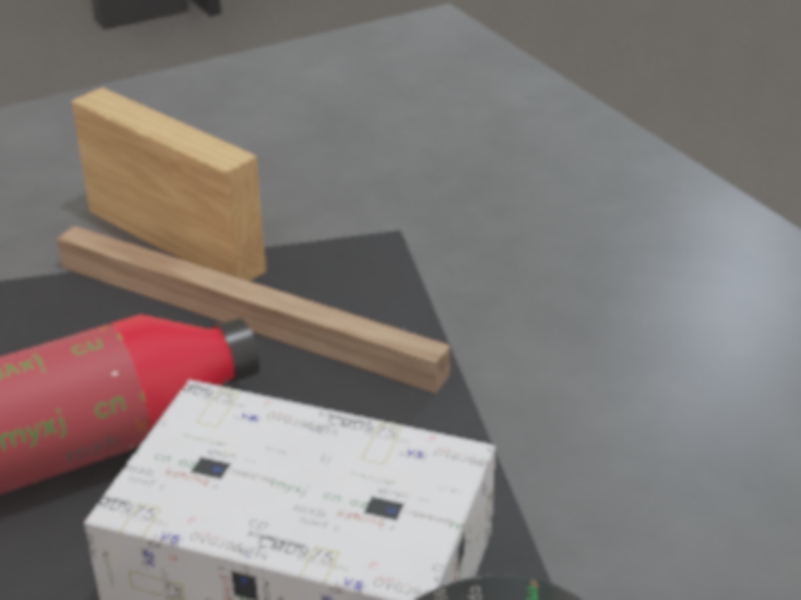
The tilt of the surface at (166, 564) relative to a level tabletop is 90 degrees.
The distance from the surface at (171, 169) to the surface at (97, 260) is 3 inches.
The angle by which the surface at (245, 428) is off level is 0 degrees.
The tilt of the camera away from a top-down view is 55 degrees.
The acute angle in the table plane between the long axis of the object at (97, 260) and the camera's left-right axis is 29 degrees.
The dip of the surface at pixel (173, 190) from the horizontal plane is 90 degrees.
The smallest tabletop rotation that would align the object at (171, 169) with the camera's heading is 49 degrees.
